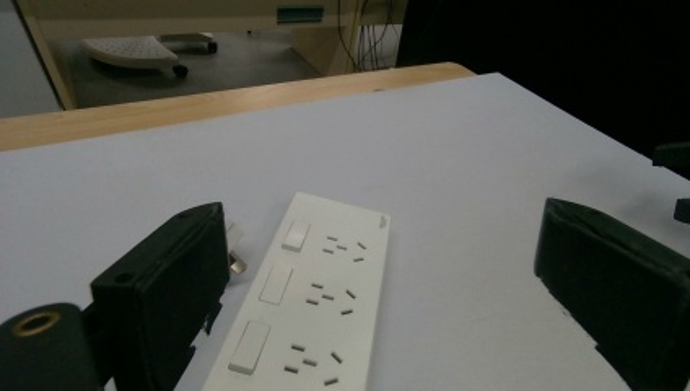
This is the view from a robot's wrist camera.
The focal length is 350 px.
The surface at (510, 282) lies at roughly 30 cm from the camera.
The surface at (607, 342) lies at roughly 7 cm from the camera.
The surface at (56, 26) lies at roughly 107 cm from the camera.
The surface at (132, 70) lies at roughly 163 cm from the camera.
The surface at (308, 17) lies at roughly 150 cm from the camera.
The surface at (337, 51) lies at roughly 174 cm from the camera.
